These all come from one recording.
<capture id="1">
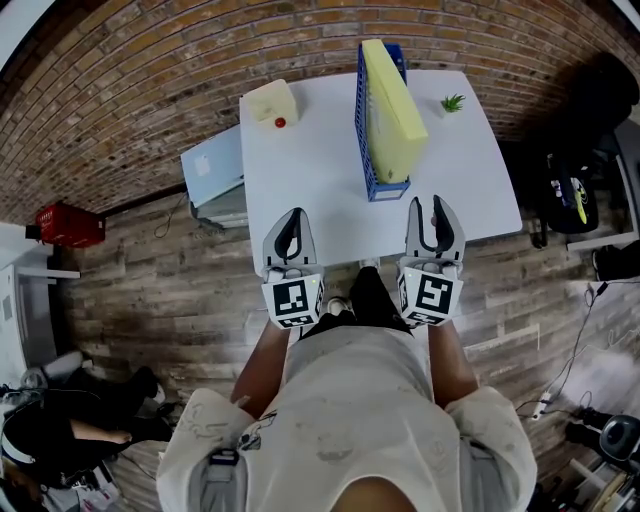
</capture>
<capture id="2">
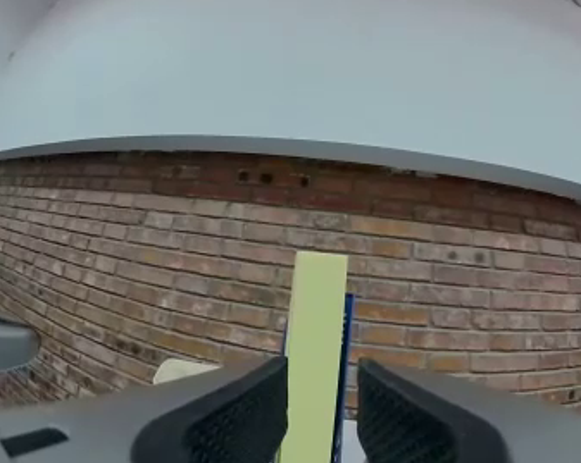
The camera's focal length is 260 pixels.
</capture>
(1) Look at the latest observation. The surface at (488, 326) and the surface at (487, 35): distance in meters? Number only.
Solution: 1.009
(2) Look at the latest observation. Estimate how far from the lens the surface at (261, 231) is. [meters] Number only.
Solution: 0.743
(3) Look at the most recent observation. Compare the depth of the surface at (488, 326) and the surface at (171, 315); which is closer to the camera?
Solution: surface at (488, 326)
